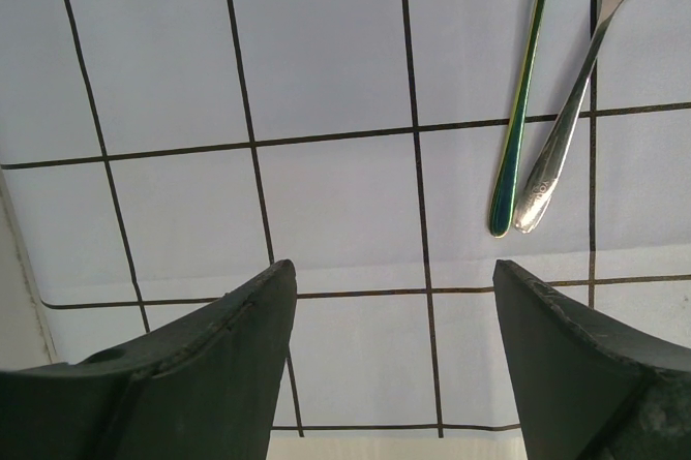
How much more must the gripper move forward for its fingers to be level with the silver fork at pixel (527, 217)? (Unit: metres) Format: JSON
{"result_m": 0.057}
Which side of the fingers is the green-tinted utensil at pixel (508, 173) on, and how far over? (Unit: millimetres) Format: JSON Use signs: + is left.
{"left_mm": -54}
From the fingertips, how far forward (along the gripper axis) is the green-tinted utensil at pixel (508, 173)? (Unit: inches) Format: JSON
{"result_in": 2.8}
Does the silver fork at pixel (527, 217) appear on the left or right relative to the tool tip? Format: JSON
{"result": "right"}
